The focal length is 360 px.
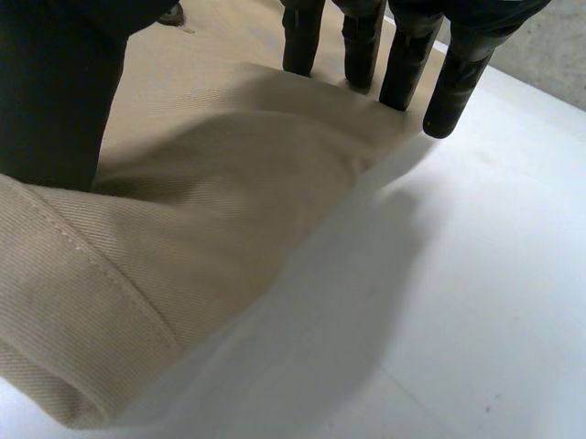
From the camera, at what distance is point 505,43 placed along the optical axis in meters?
0.508

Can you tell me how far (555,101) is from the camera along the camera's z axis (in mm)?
471

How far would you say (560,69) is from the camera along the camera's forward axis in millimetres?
478

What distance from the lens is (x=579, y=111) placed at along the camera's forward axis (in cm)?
46.3

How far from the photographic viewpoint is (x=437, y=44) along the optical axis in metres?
0.545

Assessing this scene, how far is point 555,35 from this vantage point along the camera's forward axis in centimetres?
47.0
